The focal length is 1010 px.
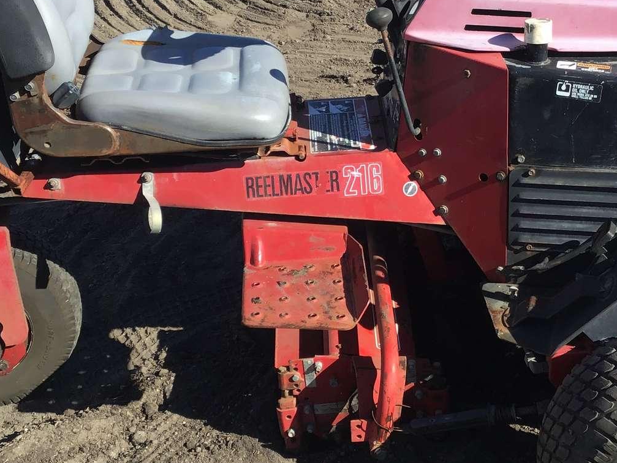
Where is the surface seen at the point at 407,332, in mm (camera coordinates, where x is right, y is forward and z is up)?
(328, 3342, -334)

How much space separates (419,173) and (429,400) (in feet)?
2.54

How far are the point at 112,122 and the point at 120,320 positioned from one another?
1328mm

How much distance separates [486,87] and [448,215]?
451 mm

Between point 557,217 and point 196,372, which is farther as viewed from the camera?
point 196,372

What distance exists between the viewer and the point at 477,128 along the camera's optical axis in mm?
2922

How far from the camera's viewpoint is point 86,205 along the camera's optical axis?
5008 mm

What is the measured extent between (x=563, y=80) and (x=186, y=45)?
139 cm

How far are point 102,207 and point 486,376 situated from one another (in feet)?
7.24

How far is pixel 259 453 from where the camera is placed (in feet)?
11.5

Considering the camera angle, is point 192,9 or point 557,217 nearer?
point 557,217

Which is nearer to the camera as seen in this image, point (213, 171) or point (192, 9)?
point (213, 171)

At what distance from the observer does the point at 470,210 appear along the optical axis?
306cm

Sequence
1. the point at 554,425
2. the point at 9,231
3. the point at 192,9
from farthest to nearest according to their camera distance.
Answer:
1. the point at 192,9
2. the point at 9,231
3. the point at 554,425

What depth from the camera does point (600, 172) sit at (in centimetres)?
290

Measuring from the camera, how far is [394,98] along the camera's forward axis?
10.6 feet

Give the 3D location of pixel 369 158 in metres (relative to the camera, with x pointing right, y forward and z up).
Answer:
(0.19, 3.11, 0.22)

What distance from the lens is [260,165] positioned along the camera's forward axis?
317 centimetres

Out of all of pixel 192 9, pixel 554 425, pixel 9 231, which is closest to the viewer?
pixel 554 425

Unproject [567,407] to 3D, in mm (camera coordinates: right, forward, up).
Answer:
(716, 2762, -487)

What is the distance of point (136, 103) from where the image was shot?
307 cm

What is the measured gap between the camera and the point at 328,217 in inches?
128

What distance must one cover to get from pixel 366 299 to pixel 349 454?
650mm
